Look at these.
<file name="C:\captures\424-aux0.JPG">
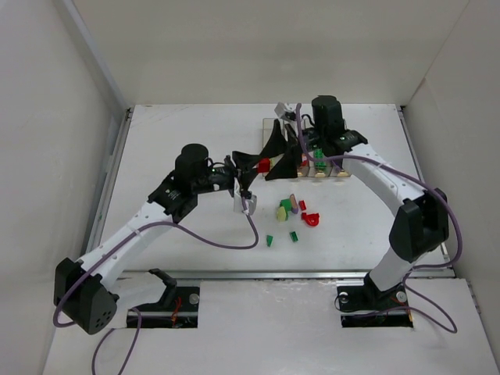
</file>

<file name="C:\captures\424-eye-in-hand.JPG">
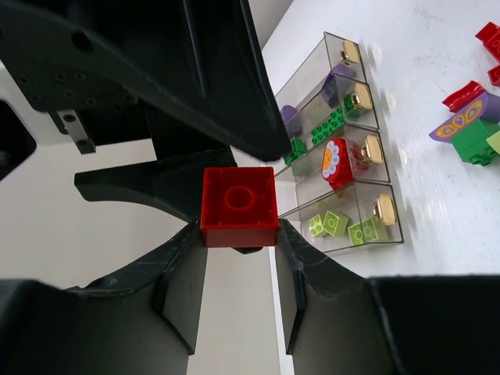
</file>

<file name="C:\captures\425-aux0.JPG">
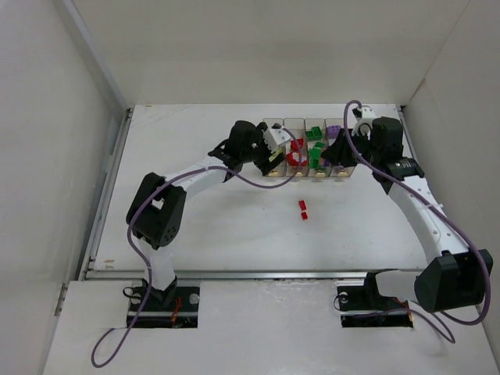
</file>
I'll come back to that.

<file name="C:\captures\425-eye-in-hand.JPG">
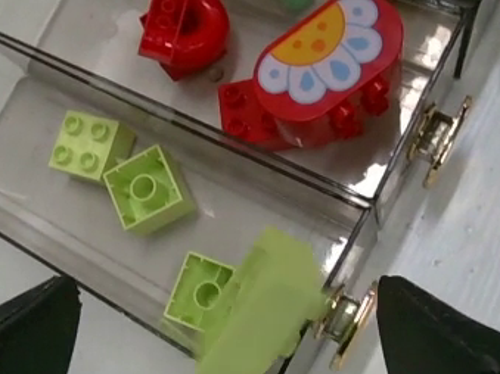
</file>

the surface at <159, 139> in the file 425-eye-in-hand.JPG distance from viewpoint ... 0.300 metres
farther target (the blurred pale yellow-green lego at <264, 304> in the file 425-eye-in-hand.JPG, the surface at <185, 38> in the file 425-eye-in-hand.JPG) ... the surface at <185, 38> in the file 425-eye-in-hand.JPG
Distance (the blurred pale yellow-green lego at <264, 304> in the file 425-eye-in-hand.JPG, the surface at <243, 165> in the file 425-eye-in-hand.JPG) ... 0.120 metres
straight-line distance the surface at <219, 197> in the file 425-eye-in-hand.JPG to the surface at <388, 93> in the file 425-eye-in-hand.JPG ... 0.095 metres
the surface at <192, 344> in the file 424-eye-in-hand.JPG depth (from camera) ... 0.112 metres
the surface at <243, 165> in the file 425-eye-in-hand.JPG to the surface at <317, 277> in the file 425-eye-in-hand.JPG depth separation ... 0.106 metres
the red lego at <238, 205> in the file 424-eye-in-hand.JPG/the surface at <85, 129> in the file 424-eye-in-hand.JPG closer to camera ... the red lego at <238, 205> in the file 424-eye-in-hand.JPG
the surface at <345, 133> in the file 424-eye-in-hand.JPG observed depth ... 0.403 metres
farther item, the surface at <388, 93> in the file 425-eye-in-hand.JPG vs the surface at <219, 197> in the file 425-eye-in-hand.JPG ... the surface at <219, 197> in the file 425-eye-in-hand.JPG
